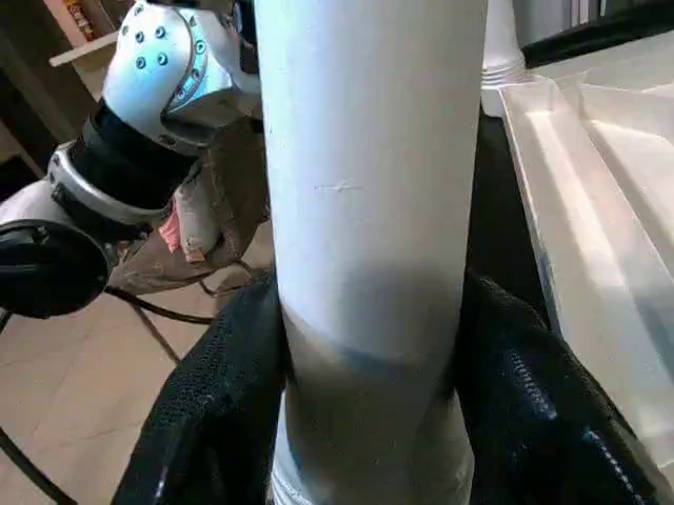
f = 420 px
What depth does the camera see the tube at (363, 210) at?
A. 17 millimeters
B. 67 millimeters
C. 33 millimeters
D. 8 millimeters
B. 67 millimeters
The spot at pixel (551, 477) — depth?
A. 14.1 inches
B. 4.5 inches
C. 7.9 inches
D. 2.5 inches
D. 2.5 inches
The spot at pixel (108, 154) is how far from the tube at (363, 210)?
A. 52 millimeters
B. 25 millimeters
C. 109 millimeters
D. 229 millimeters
D. 229 millimeters
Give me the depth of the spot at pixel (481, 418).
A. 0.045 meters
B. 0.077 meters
B. 0.077 meters
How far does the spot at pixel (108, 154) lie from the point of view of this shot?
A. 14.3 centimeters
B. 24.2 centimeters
B. 24.2 centimeters
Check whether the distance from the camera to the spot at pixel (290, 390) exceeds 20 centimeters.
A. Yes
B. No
B. No
